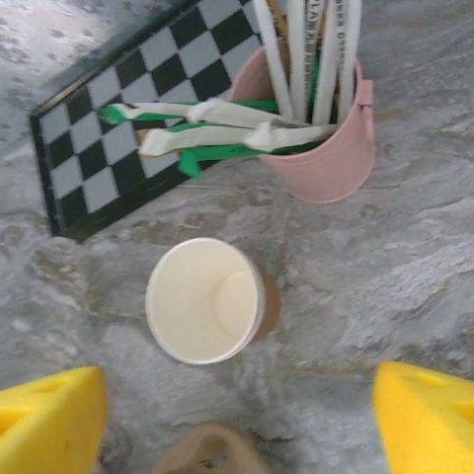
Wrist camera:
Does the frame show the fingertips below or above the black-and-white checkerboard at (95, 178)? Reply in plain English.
The fingertips appear below the black-and-white checkerboard at (95, 178) in the frame.
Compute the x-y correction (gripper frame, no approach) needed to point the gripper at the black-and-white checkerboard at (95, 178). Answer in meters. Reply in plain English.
To center the black-and-white checkerboard at (95, 178) on the tool axis, the gripper moves 0.155 meters left and 0.050 meters down.
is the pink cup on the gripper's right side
yes
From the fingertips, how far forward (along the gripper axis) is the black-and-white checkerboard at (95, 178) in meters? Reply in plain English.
Moving straight along its axis, the tool tip reaches the level of the black-and-white checkerboard after 0.342 meters.
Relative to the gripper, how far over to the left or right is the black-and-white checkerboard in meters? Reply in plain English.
With respect to the gripper tips, the lateral displacement of the black-and-white checkerboard is 0.155 meters left.
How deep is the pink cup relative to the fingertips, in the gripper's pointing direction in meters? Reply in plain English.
In the gripper's forward direction, the gap from the tips to the pink cup measures 0.214 meters.
